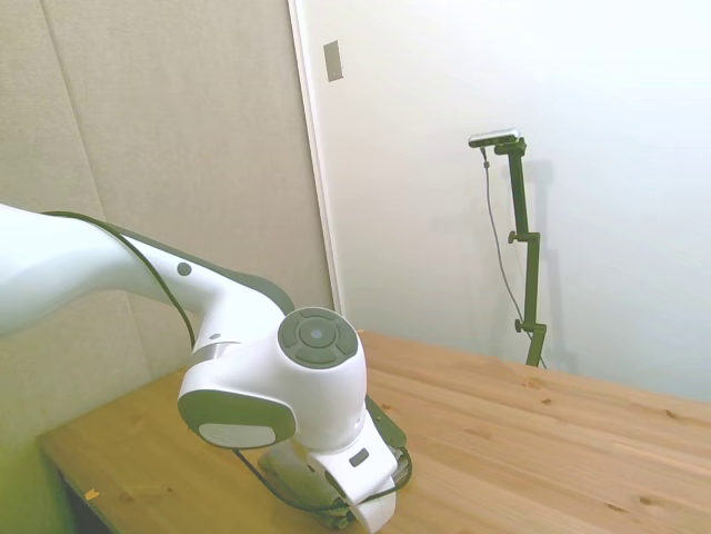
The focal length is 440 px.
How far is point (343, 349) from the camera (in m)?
0.38
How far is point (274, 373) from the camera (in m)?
0.38
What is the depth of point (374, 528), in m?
0.47
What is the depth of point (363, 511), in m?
0.45
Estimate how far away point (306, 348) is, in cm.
37.0
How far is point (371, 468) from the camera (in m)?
0.45
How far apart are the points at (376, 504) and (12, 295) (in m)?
0.38
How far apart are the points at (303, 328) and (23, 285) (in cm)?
21.0
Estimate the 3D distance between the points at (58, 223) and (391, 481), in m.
0.40
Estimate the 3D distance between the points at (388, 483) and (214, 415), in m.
0.20
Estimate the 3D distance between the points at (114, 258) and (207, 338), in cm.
11.1
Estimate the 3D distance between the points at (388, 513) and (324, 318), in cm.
24.3
